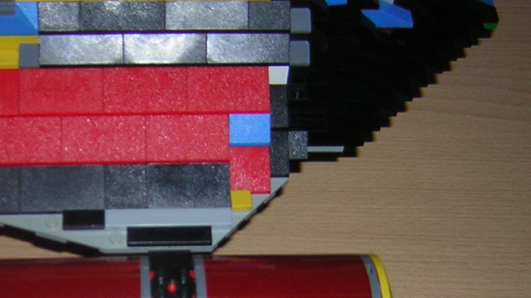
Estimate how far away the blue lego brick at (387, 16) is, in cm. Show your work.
Endpoints: (362, 12), (411, 13)
Physical size ≈ 2.0 cm
Size in pixels = √((411 - 362)² + (13 - 12)²) = 49 px
Focal length ≈ 980 px
Distance from the camera = focal length · physical size / size in pixels = 980 · 2.0 / 49 = 40.0 cm
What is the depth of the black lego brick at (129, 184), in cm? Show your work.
Endpoints: (104, 187), (147, 187)
Physical size ≈ 1.6 cm
Size in pixels = 147 - 104 = 43 px
Distance from the camera = focal length · physical size / size in pixels = 980 · 1.6 / 43 = 36.5 cm
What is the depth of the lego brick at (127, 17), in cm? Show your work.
Endpoints: (79, 15), (165, 16)
Physical size ≈ 3.3 cm
Size in pixels = √((165 - 79)² + (16 - 15)²) = 86 px
Distance from the camera = focal length · physical size / size in pixels = 980 · 3.3 / 86 = 37.6 cm
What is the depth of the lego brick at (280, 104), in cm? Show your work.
Endpoints: (278, 84), (280, 128)
Physical size ≈ 1.8 cm
Size in pixels = √((280 - 278)² + (128 - 84)²) = 44 px
Distance from the camera = focal length · physical size / size in pixels = 980 · 1.8 / 44 = 40.1 cm
